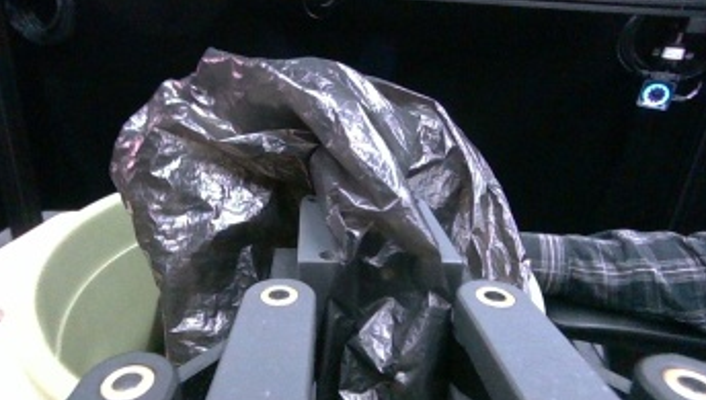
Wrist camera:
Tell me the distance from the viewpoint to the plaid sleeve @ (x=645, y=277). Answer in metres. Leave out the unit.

0.490

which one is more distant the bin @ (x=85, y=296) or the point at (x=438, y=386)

bin @ (x=85, y=296)

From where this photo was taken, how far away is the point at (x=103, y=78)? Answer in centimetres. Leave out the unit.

142.3

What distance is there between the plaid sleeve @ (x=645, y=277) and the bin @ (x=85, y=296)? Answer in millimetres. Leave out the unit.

521

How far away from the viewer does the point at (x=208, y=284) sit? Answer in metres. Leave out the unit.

0.112

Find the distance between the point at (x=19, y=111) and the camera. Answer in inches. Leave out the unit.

54.9

